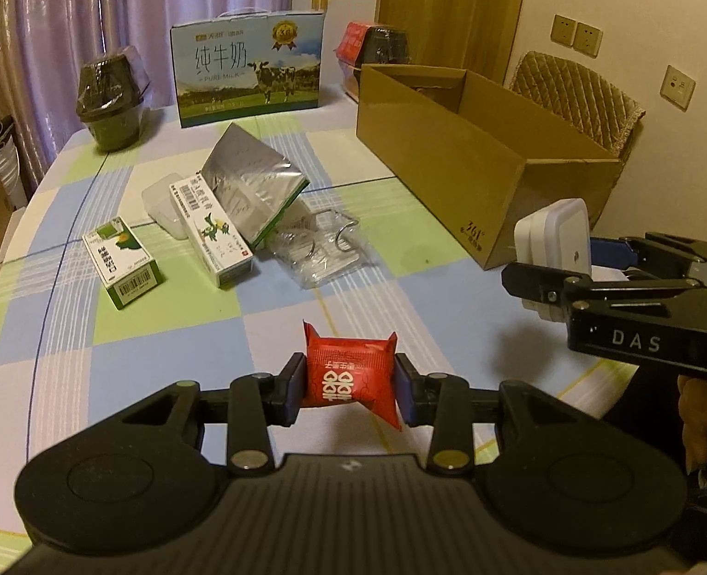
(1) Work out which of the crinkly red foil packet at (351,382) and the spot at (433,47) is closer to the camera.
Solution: the crinkly red foil packet at (351,382)
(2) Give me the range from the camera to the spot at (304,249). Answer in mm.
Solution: about 326 mm
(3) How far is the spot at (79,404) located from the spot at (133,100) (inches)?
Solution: about 19.3 in
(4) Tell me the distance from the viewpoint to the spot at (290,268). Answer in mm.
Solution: about 324 mm
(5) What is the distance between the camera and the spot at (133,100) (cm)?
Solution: about 42.7 cm
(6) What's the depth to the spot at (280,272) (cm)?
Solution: about 32.1 cm
